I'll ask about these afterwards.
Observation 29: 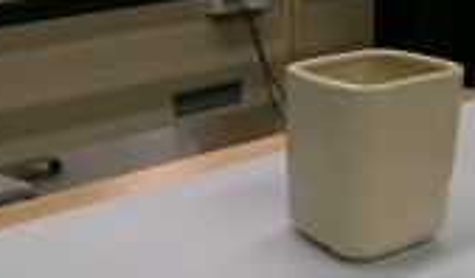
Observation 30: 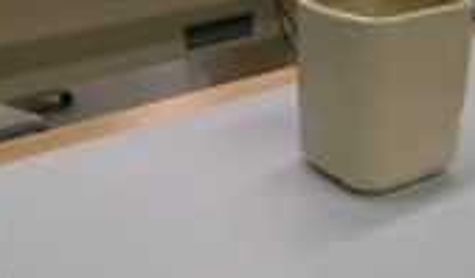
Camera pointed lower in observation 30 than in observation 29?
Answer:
yes
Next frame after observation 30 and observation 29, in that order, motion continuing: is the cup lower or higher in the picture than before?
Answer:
lower
